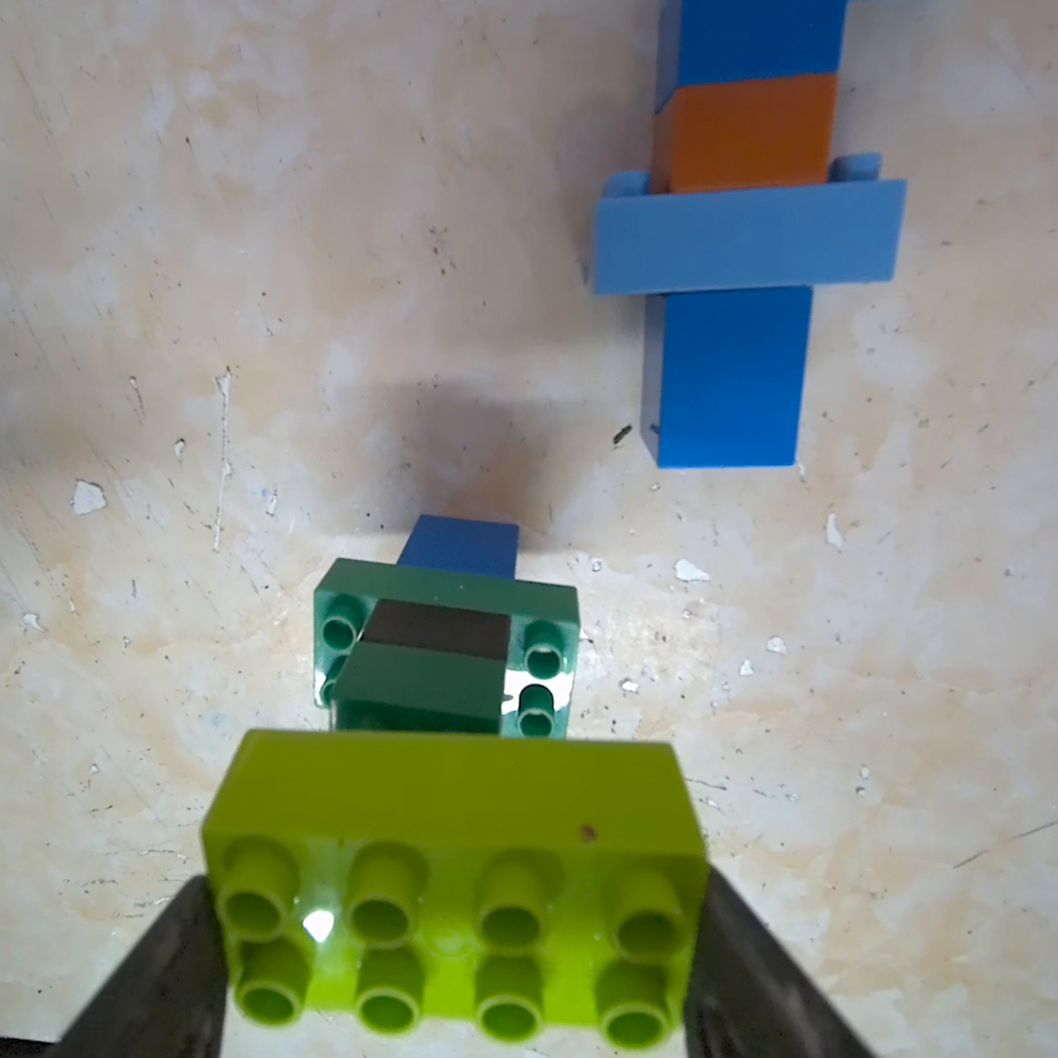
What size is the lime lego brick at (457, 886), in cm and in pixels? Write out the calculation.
True span ≈ 6.3 cm
Edges: (210, 875), (702, 898)
Span in pixels = √((702 - 210)² + (898 - 875)²) = 493 px
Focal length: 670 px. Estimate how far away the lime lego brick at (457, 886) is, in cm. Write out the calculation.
Depth = focal length · true span / span in pixels = 670 · 6.3 / 493 = 8.6 cm
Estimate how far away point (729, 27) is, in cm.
13.5
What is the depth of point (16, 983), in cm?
31.5
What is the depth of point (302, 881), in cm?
8.6
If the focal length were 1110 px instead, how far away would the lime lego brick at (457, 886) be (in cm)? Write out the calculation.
Depth = focal length · true span / span in pixels = 1110 · 6.3 / 493 = 14.2 cm
